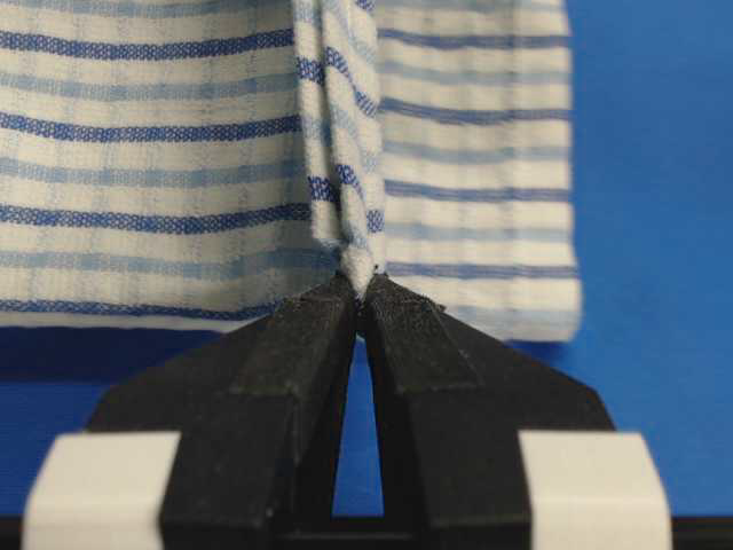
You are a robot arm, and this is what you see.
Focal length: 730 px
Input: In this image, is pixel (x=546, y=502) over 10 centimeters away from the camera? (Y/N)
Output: N
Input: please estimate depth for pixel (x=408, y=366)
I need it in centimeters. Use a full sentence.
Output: The distance from the camera to pixel (x=408, y=366) comes out to 9.6 centimeters.
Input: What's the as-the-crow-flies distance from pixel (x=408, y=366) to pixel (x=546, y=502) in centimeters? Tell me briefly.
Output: The Euclidean distance from pixel (x=408, y=366) to pixel (x=546, y=502) measures 2.8 centimeters.
